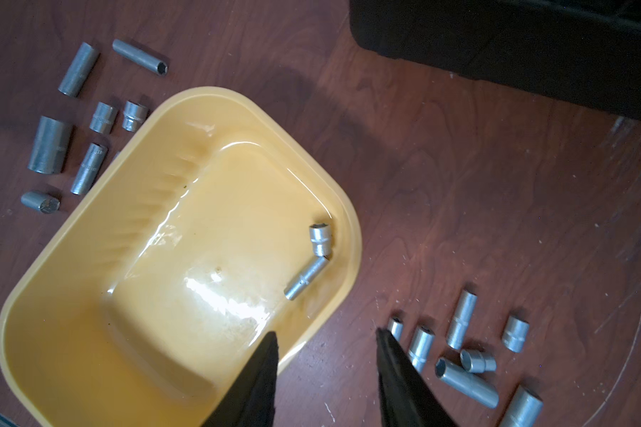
**Because of the yellow storage box seen at (146, 167), which side of the frame is the risky lane, left or right? Return JSON.**
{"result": "left"}

**Does hugging the left side of the frame give less or more clearance from the yellow storage box seen at (146, 167) than hugging the right side? Return JSON.**
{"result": "less"}

